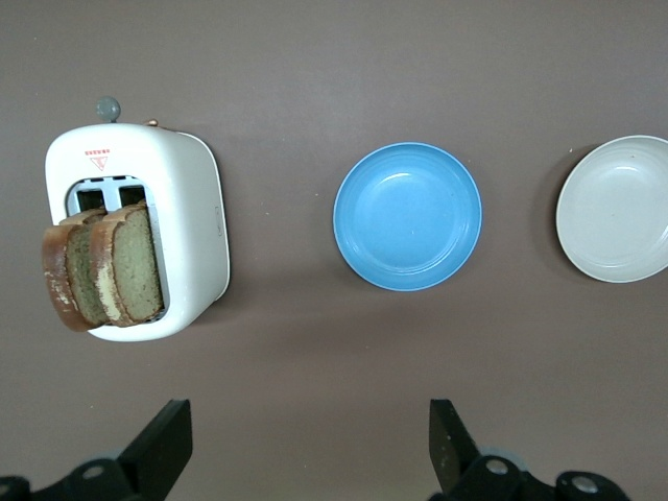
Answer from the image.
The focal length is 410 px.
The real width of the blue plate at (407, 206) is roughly 8 inches.
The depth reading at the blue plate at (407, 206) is 22 inches.
